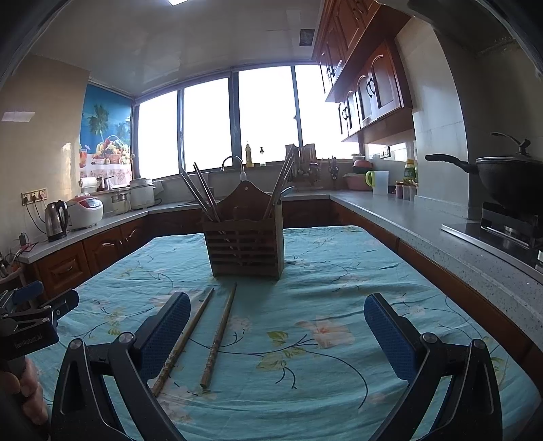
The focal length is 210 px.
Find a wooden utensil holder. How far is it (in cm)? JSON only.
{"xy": [242, 247], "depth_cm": 38.8}
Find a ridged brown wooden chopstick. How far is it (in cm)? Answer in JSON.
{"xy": [206, 377], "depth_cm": 16.9}
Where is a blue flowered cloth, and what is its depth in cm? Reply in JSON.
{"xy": [302, 368], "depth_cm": 18.3}
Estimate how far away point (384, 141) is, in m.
1.463
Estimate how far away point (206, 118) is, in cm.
198.1
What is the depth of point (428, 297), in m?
0.257
